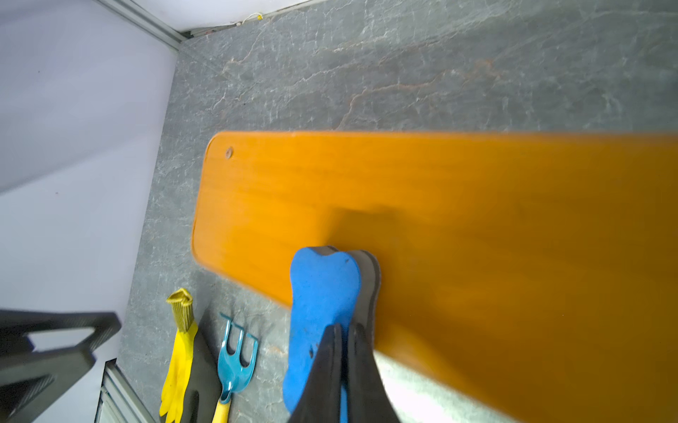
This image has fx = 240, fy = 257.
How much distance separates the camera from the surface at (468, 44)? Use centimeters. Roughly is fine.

Approximately 24cm

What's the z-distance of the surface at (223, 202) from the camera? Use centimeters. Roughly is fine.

Approximately 17cm

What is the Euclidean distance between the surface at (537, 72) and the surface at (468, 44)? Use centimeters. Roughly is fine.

Approximately 7cm

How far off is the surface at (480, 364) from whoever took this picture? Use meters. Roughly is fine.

Approximately 0.09m

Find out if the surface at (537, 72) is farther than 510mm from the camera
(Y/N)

N

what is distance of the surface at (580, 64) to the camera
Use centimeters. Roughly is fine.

Approximately 20cm

